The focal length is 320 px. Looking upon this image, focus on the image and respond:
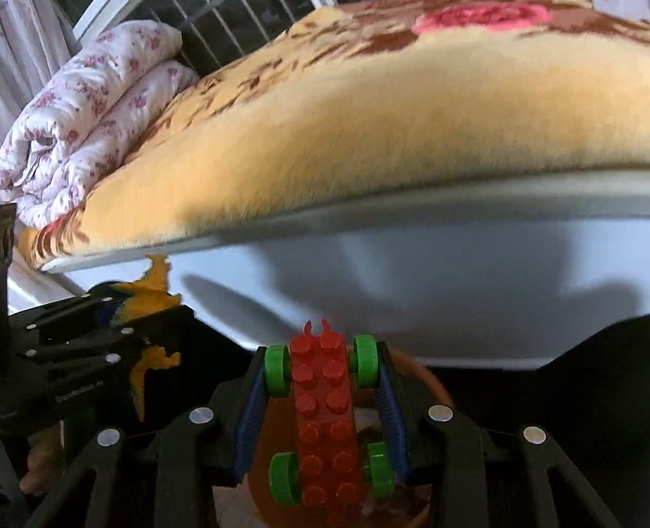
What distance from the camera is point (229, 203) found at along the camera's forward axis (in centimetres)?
23.5

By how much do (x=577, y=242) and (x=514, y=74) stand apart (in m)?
0.149

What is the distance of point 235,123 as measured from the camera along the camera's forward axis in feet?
0.838

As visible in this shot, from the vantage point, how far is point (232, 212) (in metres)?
0.240

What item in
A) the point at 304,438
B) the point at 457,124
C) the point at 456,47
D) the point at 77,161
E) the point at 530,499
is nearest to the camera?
the point at 530,499

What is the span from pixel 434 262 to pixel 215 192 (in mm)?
196

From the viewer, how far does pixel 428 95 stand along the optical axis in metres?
0.155

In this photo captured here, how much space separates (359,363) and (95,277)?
0.716 m

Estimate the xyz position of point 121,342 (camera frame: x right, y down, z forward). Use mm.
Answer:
(-104, 39, 137)

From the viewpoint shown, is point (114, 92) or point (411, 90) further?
point (114, 92)

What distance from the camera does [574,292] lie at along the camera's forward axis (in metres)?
0.250

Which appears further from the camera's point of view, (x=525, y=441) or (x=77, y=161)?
(x=77, y=161)

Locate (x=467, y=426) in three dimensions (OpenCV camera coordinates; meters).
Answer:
(0.035, 0.040, 0.066)

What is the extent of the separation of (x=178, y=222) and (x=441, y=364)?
41.7 centimetres

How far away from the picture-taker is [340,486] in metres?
0.082

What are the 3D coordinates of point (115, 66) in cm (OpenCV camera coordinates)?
(-50.8, -49.0, 54.6)

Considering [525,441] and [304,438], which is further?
[304,438]

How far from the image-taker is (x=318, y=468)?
3.28 inches

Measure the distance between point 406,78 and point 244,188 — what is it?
135 mm

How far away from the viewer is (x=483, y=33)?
26.6 cm

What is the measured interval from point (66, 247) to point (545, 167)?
0.631m

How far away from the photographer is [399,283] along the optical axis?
0.322 meters

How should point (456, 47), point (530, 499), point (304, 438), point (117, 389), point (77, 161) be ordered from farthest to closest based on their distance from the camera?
1. point (77, 161)
2. point (456, 47)
3. point (117, 389)
4. point (304, 438)
5. point (530, 499)
